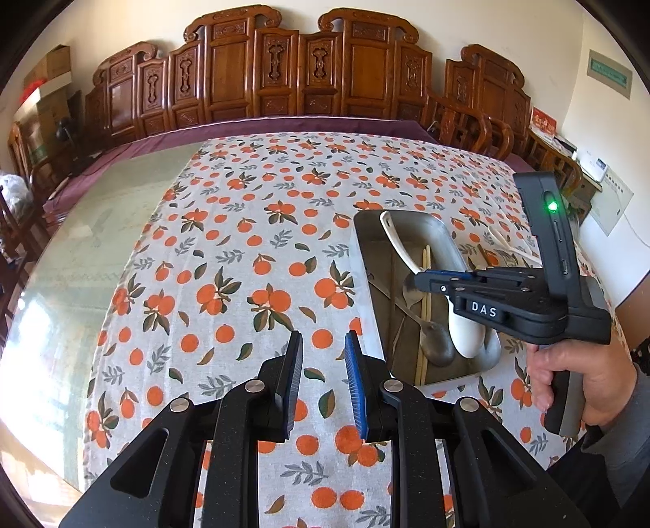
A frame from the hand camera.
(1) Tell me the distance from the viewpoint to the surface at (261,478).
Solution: It's about 0.156 m away.
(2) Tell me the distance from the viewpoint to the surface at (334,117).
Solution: It's about 1.045 m away.
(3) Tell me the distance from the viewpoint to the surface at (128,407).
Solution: It's about 0.172 m away.
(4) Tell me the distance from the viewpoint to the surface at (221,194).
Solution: It's about 0.394 m away.
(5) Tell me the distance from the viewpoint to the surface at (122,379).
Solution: It's about 0.190 m away.
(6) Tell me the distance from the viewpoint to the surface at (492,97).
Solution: It's about 0.959 m away.
